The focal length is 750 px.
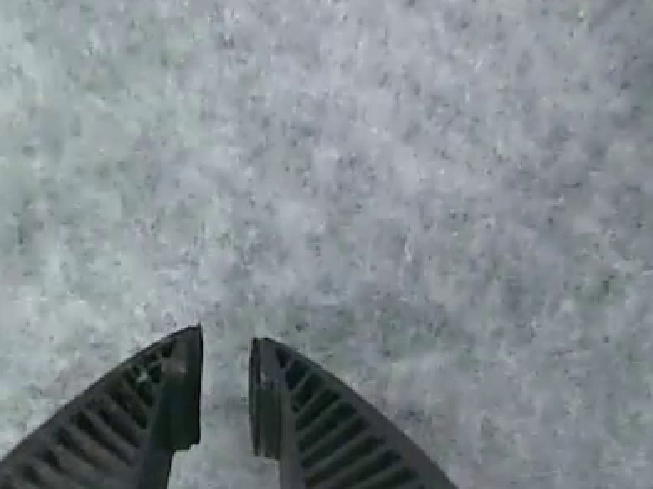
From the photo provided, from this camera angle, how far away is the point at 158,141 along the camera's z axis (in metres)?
0.15

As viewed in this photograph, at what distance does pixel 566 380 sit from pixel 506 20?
0.08 metres

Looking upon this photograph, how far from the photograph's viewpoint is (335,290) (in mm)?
153

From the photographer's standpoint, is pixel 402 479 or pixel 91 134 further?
pixel 91 134

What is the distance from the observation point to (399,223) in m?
0.16

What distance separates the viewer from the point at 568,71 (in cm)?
16.6

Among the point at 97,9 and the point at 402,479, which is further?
the point at 97,9

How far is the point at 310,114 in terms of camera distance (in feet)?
0.52

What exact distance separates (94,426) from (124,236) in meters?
0.05

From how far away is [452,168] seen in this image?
0.16 m

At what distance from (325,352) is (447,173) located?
1.79 inches

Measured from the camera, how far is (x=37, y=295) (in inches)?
5.74

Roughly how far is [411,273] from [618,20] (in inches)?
2.89

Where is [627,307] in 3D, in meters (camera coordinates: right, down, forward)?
(0.062, 0.013, 0.161)

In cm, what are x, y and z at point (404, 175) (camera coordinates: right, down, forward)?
(1.6, -1.5, 15.9)

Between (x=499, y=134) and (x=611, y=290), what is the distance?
40 mm

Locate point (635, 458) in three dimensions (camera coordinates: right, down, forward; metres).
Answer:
(0.062, 0.043, 0.157)

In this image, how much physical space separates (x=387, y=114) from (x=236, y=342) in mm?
57

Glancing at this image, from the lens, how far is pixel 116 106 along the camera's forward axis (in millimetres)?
153

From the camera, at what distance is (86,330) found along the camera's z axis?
146 mm
